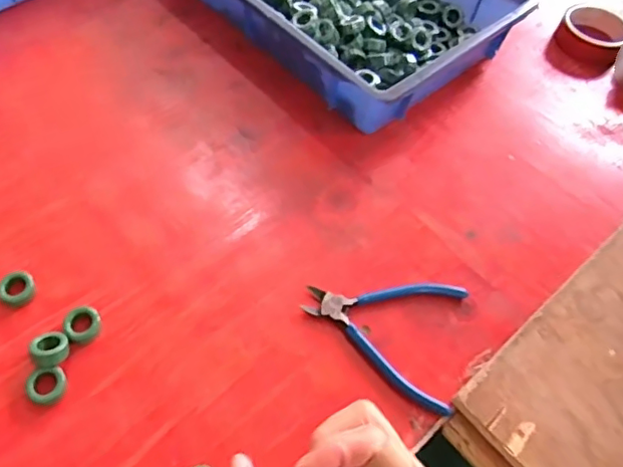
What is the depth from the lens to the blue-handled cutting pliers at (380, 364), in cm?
50.6
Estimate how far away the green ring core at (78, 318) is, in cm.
49.0
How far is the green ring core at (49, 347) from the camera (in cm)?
47.1
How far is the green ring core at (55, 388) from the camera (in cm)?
45.7
